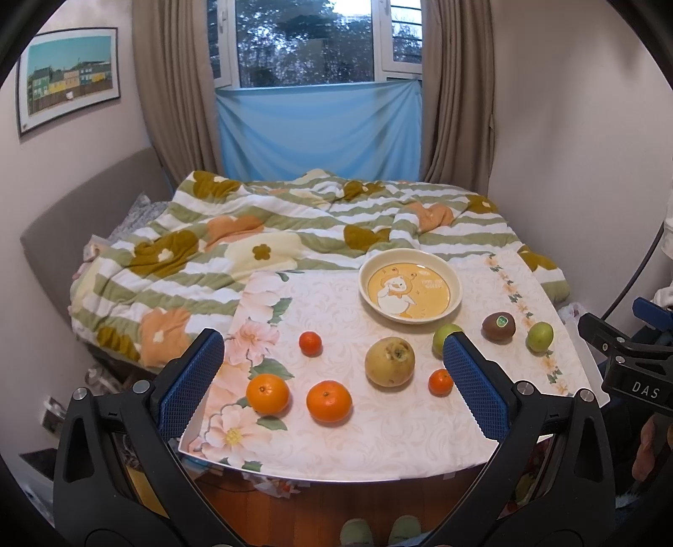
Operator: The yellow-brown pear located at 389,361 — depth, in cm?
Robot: Approximately 31.2 centimetres.
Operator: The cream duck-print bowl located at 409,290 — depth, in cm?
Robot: Approximately 48.4 centimetres.
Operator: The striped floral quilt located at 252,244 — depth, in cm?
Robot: Approximately 90.3 centimetres.
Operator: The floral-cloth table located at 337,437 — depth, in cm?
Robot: Approximately 27.7 centimetres.
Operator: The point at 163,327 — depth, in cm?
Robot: Approximately 65.5 centimetres.
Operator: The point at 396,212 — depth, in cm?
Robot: Approximately 108.4 centimetres.
